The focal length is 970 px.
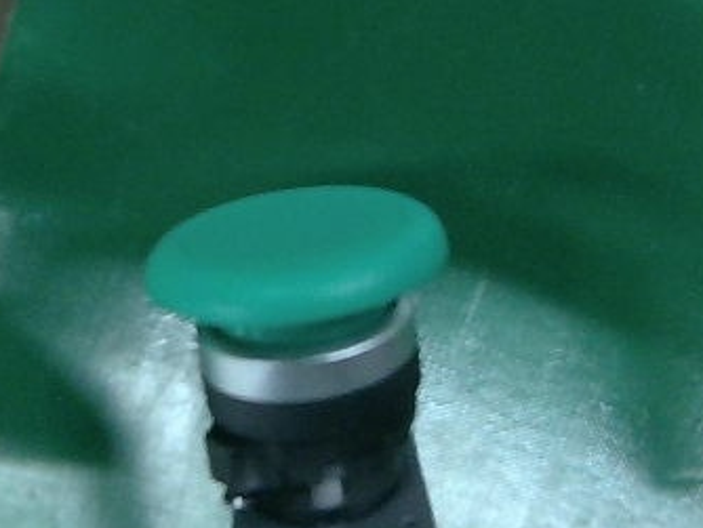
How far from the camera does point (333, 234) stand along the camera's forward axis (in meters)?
0.127

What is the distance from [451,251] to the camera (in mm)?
147

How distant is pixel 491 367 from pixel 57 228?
6.8 centimetres

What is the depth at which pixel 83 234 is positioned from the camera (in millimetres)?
142

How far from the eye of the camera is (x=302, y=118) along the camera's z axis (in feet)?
0.459

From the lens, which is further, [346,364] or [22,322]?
[22,322]

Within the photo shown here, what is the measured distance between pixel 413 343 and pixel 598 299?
37 mm

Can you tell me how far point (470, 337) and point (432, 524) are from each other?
3.3 cm

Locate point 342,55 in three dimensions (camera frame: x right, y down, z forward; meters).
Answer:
(-0.001, -0.030, 0.138)

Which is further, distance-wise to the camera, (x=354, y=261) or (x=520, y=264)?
(x=520, y=264)

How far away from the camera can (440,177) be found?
0.144m

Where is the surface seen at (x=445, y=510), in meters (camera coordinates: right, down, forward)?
(0.015, 0.040, 0.158)

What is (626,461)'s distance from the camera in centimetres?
15.8

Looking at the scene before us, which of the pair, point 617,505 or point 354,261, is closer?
point 354,261

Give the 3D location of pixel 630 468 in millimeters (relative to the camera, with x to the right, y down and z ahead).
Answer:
(45, 33, 158)

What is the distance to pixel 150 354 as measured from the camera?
0.484ft

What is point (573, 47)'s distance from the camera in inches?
5.52

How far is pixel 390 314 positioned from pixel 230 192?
0.032 metres

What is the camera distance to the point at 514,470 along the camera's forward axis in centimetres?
15.7

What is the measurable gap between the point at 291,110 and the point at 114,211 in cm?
2.9
